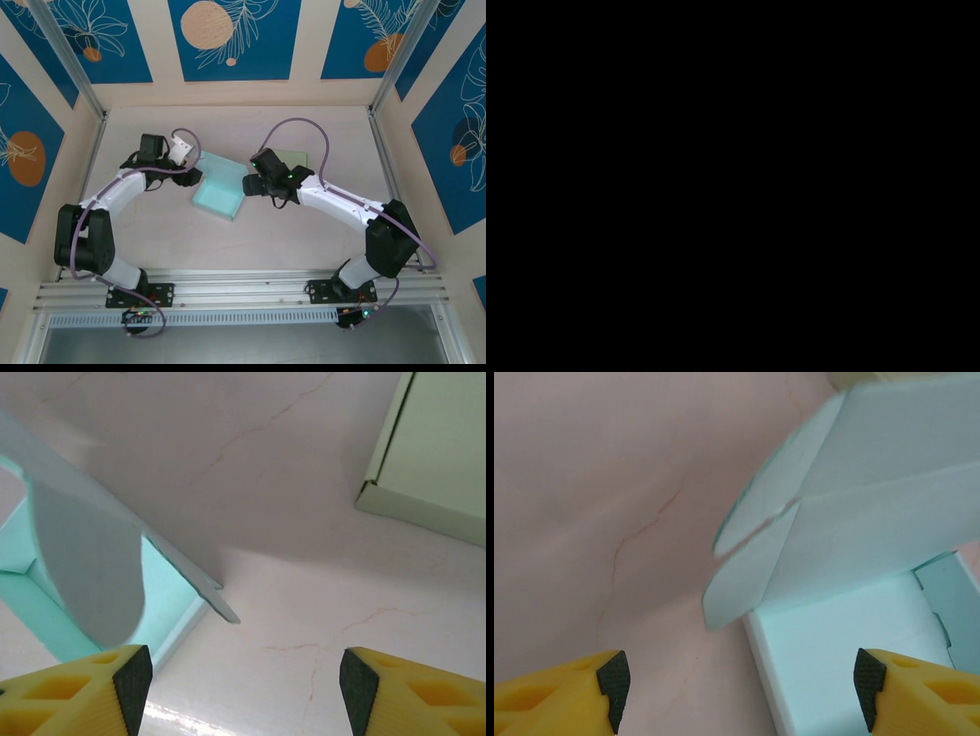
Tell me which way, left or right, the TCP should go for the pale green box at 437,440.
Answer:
right
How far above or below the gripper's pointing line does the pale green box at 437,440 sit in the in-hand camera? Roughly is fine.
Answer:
up: 5 centimeters
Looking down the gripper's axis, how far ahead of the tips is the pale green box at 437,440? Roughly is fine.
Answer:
11 centimeters
